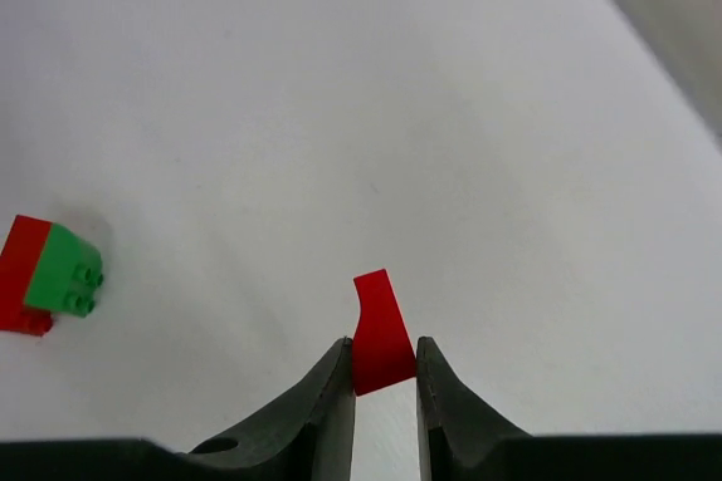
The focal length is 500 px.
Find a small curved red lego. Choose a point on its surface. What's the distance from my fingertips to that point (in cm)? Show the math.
Where the fingertips would meet: pixel (387, 349), depth ≈ 14.9 cm
Small curved red lego: pixel (381, 329), depth ≈ 14.5 cm
Forward = object depth - fingertip depth = 14.5 - 14.9 = -0.4 cm
Right of the fingertips ≈ -0.2 cm
Down from the fingertips ≈ -0.6 cm
Distance = √(forward² + right² + down²) = √((-0.4)² + (-0.2)² + (-0.6)²) = 0.7 cm
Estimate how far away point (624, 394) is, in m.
0.345
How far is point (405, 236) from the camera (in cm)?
33.4
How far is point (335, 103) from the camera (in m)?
0.342
